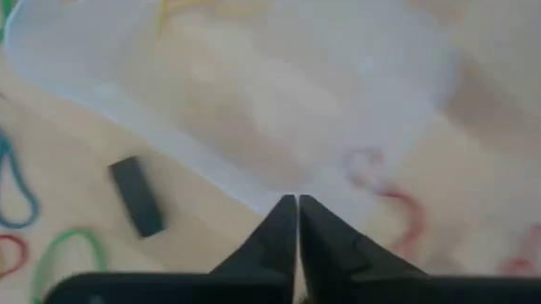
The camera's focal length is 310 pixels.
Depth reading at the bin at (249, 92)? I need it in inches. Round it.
9in
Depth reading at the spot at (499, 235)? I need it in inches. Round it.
11in
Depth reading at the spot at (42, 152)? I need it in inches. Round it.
9in
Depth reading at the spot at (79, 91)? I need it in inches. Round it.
9in
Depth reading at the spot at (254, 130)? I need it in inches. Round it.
9in
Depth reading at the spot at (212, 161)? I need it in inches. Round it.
9in
